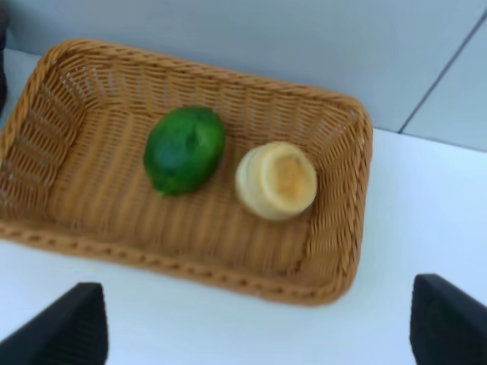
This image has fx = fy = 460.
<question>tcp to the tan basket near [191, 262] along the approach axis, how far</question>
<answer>The tan basket near [191, 262]: 0.193 meters.</answer>
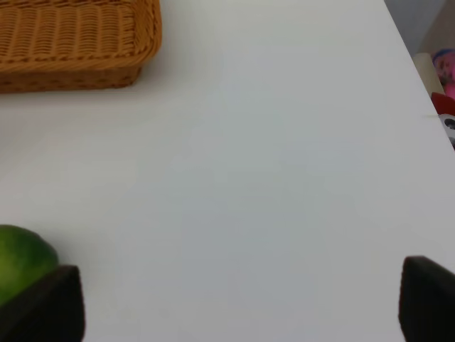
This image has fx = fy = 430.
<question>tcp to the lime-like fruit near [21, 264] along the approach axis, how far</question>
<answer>The lime-like fruit near [21, 264]: 0.167 meters.</answer>
